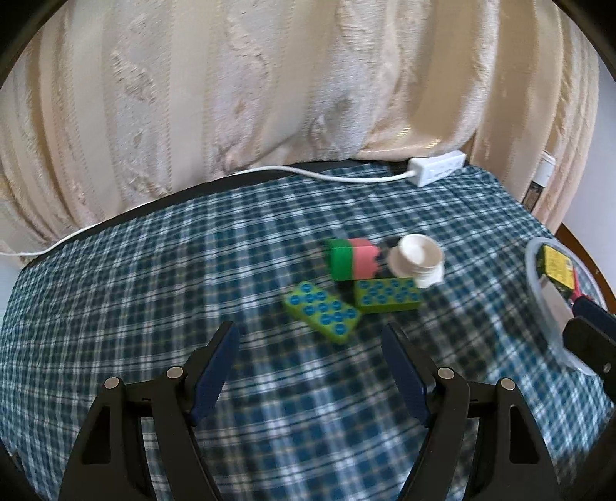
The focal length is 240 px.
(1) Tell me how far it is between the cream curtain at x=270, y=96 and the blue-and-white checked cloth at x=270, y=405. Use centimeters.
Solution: 37.1 cm
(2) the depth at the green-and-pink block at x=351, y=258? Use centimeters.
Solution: 20.6 cm
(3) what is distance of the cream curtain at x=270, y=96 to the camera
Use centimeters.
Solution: 28.1 cm
